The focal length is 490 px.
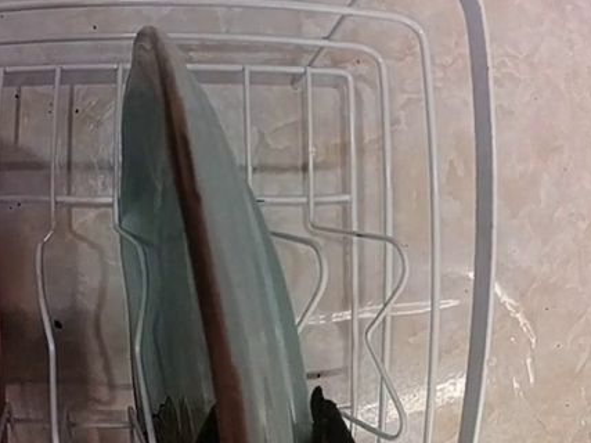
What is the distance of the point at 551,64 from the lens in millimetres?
286

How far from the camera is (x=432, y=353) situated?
0.892 ft

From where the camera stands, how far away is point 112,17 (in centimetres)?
22.6

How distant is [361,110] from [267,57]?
5.8 centimetres

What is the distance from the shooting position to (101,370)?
0.232 metres

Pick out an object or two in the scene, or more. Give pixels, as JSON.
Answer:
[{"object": "green plate", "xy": [166, 301]}]

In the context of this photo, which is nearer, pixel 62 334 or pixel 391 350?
pixel 62 334

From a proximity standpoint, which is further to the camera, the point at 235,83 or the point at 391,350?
the point at 391,350

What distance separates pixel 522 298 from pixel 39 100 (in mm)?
302

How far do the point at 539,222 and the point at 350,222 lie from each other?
0.129m

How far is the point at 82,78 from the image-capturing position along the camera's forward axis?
224 mm

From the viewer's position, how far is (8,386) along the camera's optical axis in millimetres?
221

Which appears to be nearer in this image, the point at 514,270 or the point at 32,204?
the point at 32,204

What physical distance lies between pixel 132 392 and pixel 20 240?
9.7 centimetres

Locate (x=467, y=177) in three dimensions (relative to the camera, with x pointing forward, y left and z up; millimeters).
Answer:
(273, -100, 24)

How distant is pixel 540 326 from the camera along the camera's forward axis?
29.0 centimetres

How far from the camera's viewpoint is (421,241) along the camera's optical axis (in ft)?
0.877

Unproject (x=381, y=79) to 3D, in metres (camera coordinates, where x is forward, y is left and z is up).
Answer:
(0.258, -0.048, 0.077)
